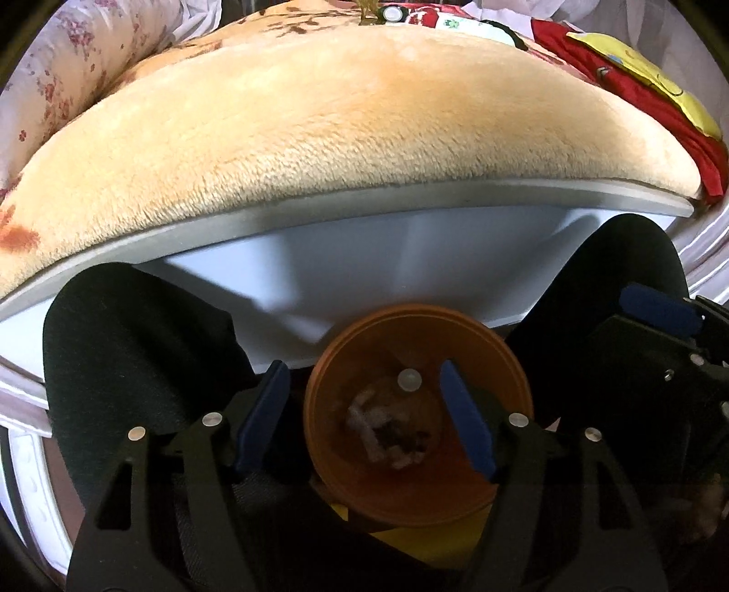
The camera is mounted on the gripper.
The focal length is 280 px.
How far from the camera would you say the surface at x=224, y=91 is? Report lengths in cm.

Maybe 8.4 cm.

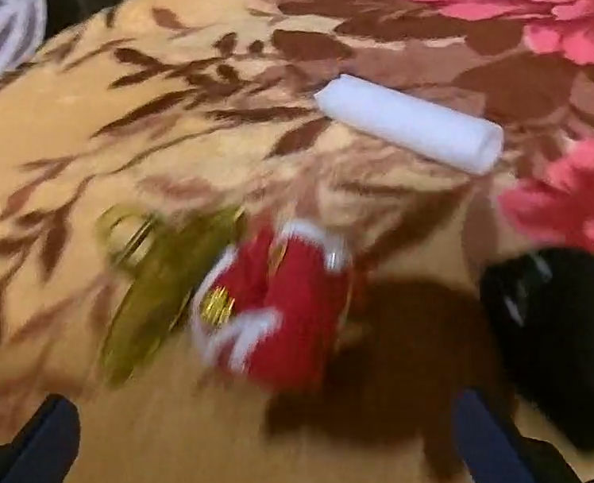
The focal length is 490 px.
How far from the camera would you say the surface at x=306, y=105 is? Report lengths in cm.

Maybe 31.4 cm.

